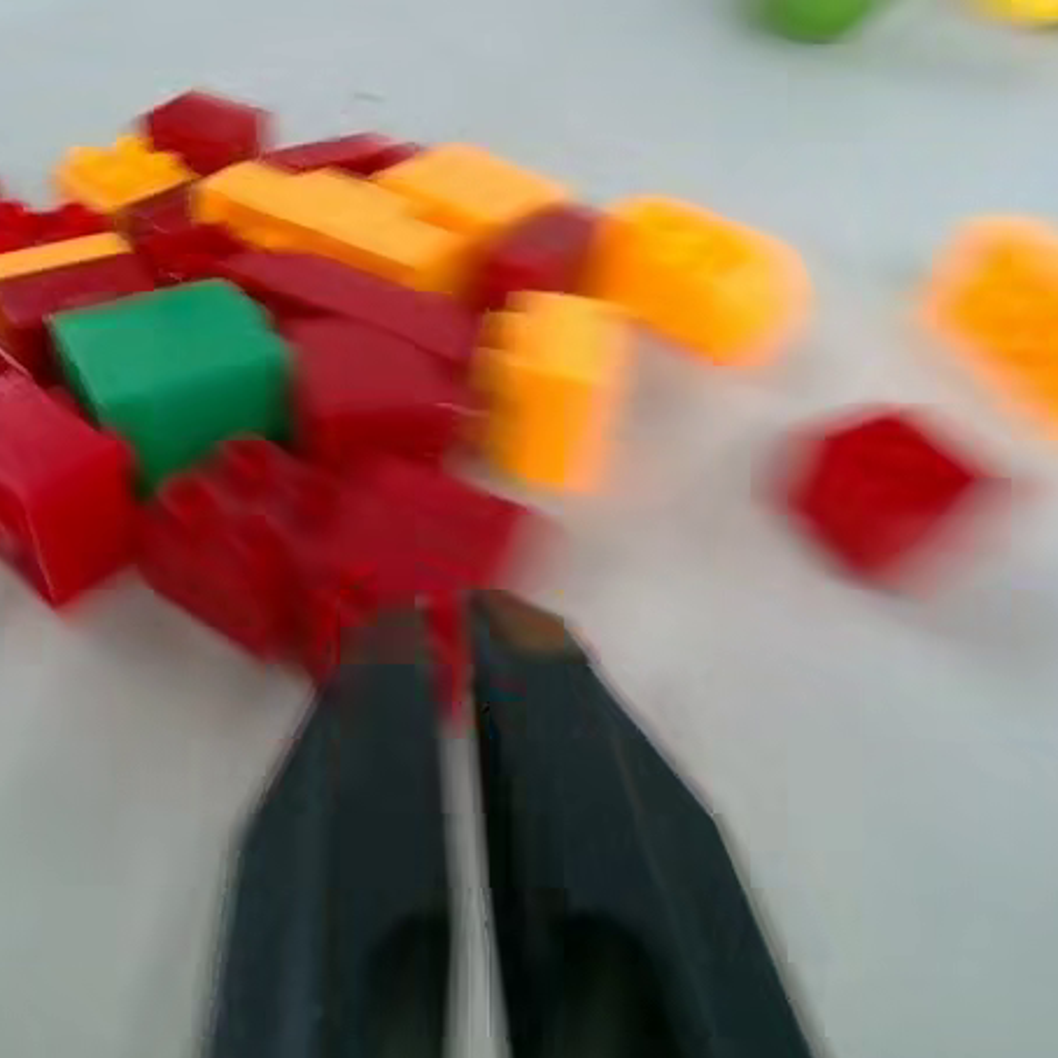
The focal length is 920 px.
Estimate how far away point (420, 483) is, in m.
0.16
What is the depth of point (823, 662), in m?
0.17
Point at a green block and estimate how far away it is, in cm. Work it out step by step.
Pixel: (178, 371)
Edge pixels: (86, 409), (271, 331)
Span in the image = √((271 - 86)² + (409 - 331)²) = 201 px
True span ≈ 3.8 cm
Depth = focal length · true span / span in the image = 920 · 3.8 / 201 = 17.4 cm
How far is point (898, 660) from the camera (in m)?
0.17
